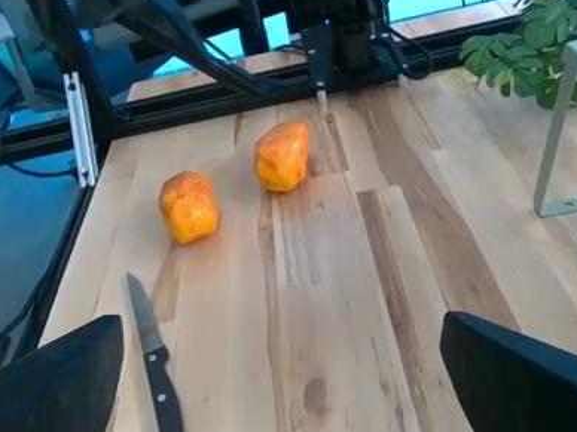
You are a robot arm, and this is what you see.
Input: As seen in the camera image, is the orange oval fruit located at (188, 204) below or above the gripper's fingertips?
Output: Above.
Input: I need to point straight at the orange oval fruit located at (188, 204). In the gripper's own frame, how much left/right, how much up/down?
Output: 6.8 centimetres to the left, then 6.9 centimetres down.
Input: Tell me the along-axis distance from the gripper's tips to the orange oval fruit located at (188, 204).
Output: 36.0 centimetres.
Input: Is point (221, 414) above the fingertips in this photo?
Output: No.
